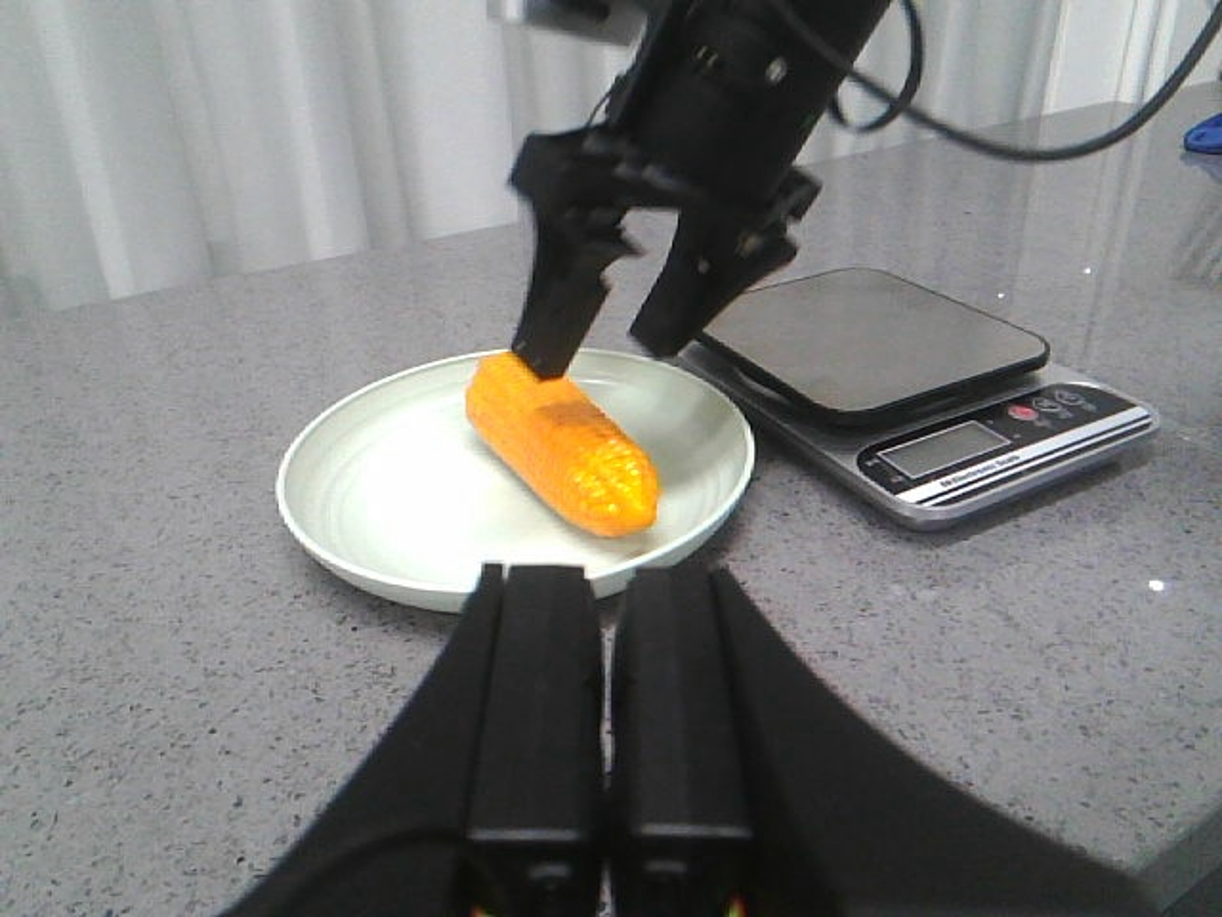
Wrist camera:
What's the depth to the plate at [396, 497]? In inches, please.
It's roughly 16.0in from the lens.
